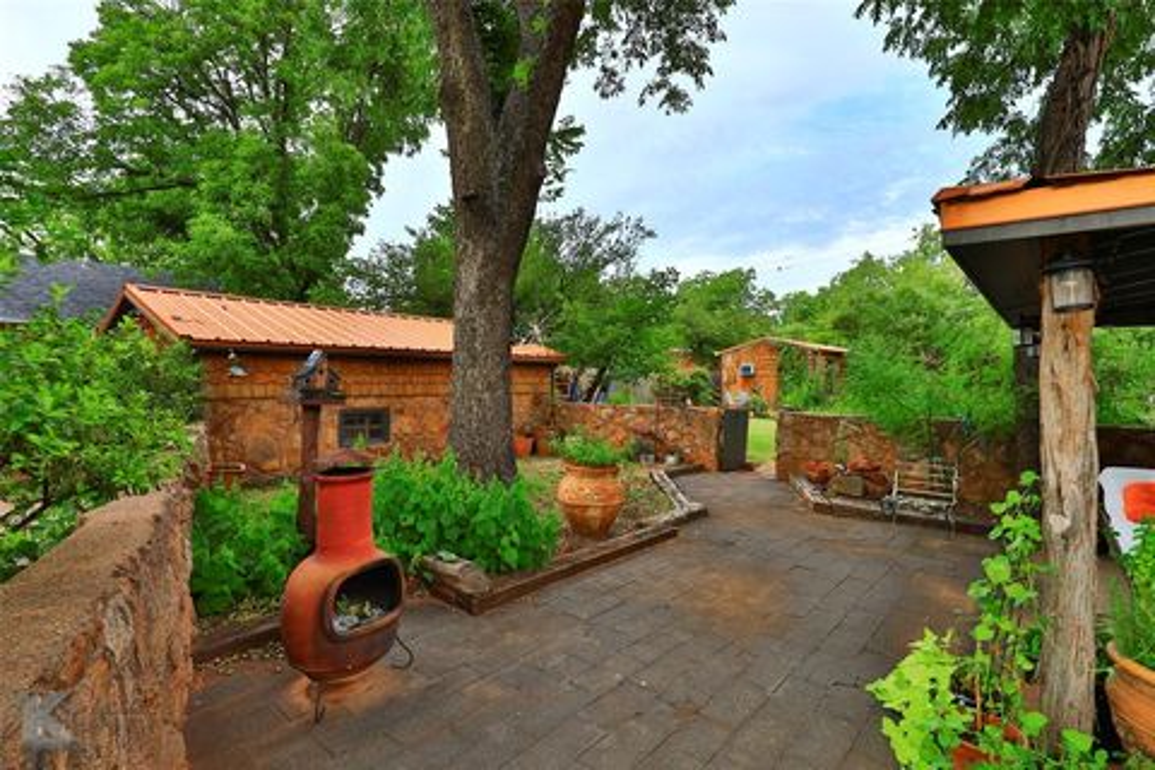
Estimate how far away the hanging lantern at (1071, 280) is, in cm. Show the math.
Edges: (1071, 254), (1071, 311)
True span ≈ 24.9 cm
Span in pixels = 311 - 254 = 57 px
Focal length ≈ 510 px
Distance from the camera = focal length * true span / span in pixels = 510 * 24.9 / 57 = 222.8 cm
